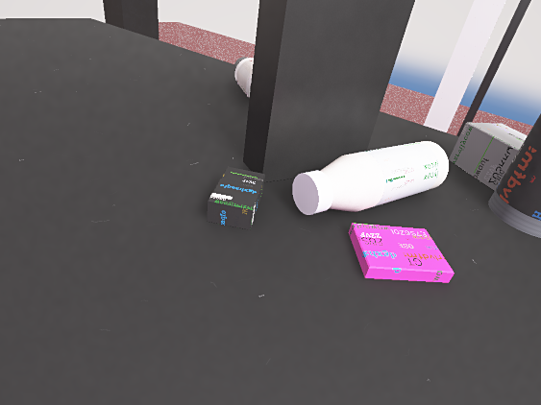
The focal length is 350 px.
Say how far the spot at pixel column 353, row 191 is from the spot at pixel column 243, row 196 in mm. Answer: 77 mm.
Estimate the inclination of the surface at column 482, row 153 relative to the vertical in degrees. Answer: 0°.
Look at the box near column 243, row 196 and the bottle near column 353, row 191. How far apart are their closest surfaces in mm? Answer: 22 mm.
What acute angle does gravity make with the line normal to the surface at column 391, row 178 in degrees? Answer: 59°.
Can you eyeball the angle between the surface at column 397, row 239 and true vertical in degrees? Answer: 90°.
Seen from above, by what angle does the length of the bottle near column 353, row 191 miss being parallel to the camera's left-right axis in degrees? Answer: 32°.
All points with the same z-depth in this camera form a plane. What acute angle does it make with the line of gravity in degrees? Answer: 33°.
